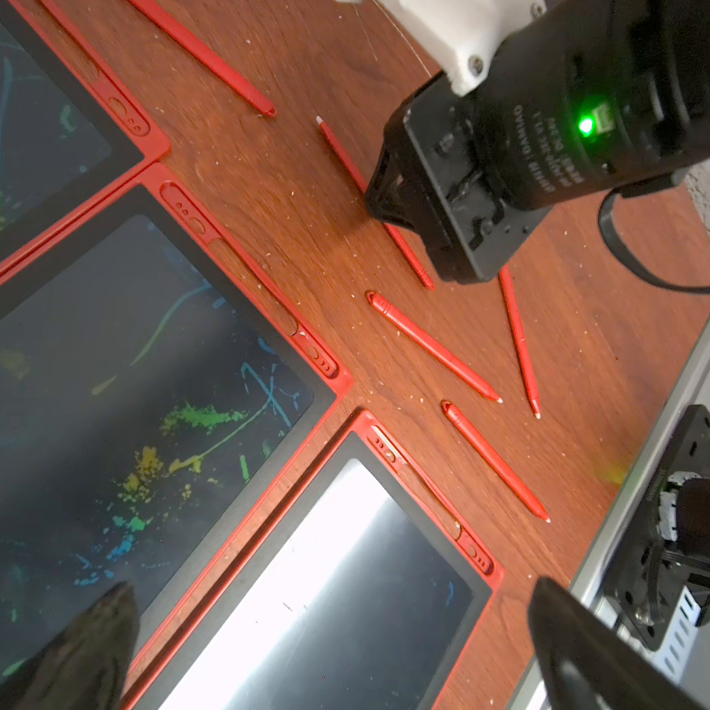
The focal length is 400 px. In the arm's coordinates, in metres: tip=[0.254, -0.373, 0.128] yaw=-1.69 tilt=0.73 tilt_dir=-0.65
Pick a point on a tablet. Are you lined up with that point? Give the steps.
Tablet: pixel (60, 457)
Where the gripper would land if it went straight down: (246, 506)
Offset right in the picture ≈ -0.078 m
Offset up in the picture ≈ 0.025 m
Picture right, in the arm's axes = (cos(yaw), sin(yaw)) = (cos(-1.69), sin(-1.69)) = (-0.119, -0.993)
Picture up, in the arm's axes = (-sin(yaw), cos(yaw)) = (0.993, -0.119)
Move = offset right * picture right + offset up * picture up = -0.078 * (-0.119, -0.993) + 0.025 * (0.993, -0.119) = (0.034, 0.074) m
New position = tip + move = (0.254, -0.373) + (0.034, 0.074) = (0.288, -0.299) m
Length of the move = sqrt(0.034^2 + 0.074^2) = 0.081 m
Lined up (within 0.02 m)? 0.081 >= 0.02, so no
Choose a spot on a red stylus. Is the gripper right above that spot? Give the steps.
Red stylus: pixel (454, 412)
Where the gripper would land if it went straight down: (246, 506)
Offset right in the picture ≈ 0.128 m
Offset up in the picture ≈ 0.043 m
Picture right, in the arm's axes = (cos(yaw), sin(yaw)) = (cos(-1.69), sin(-1.69)) = (-0.119, -0.993)
Picture up, in the arm's axes = (-sin(yaw), cos(yaw)) = (0.993, -0.119)
Move = offset right * picture right + offset up * picture up = 0.128 * (-0.119, -0.993) + 0.043 * (0.993, -0.119) = (0.027, -0.132) m
New position = tip + move = (0.254, -0.373) + (0.027, -0.132) = (0.281, -0.505) m
Length of the move = sqrt(0.027^2 + (-0.132)^2) = 0.135 m
Lined up (within 0.02 m)? 0.135 >= 0.02, so no
